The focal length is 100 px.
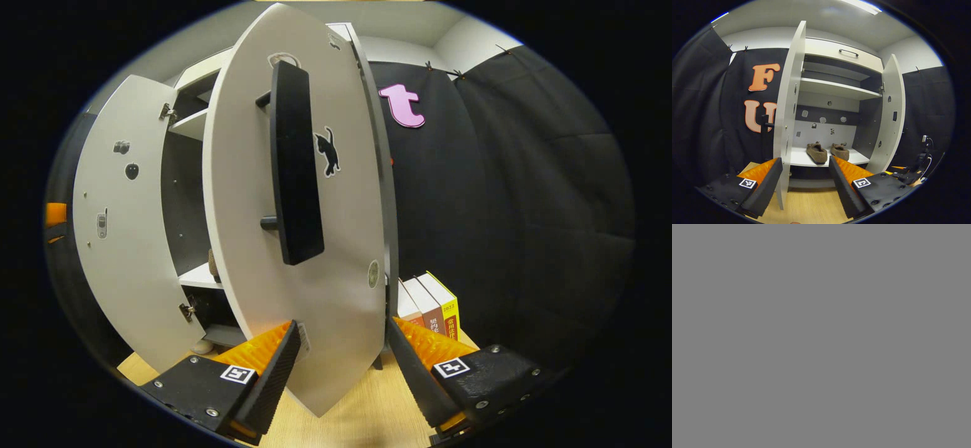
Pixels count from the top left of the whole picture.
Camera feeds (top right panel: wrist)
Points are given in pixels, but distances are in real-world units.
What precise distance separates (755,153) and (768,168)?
0.99 meters

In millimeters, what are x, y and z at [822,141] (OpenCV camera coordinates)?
(14, 256, 744)

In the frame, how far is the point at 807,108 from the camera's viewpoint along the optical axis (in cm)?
73.0

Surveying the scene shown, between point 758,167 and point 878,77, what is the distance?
745 millimetres

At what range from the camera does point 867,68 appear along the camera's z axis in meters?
0.51

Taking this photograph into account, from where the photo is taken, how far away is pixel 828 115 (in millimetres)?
763

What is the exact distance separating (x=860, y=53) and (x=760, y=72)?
91.2 cm

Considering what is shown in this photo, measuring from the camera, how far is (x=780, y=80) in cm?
84.4

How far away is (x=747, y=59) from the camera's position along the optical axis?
759 millimetres

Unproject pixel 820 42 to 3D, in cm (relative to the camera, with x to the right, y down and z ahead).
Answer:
(1.4, -46.0, 45.3)

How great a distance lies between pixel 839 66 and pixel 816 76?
0.23m

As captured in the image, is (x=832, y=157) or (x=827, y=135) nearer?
(x=832, y=157)

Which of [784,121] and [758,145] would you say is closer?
[784,121]

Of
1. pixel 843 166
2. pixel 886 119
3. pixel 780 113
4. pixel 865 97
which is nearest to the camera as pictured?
pixel 843 166

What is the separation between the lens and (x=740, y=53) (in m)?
0.73

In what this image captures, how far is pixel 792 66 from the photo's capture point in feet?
0.54

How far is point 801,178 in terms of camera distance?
514mm

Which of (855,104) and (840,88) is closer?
(840,88)

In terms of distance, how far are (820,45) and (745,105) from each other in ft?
2.85

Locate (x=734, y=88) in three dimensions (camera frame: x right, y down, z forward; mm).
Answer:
(-887, -293, 714)

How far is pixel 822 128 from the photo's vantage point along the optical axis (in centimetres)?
74.9

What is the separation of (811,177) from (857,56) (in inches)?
36.16

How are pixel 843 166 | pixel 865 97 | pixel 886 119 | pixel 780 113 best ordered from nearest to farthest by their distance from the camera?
pixel 843 166
pixel 780 113
pixel 886 119
pixel 865 97
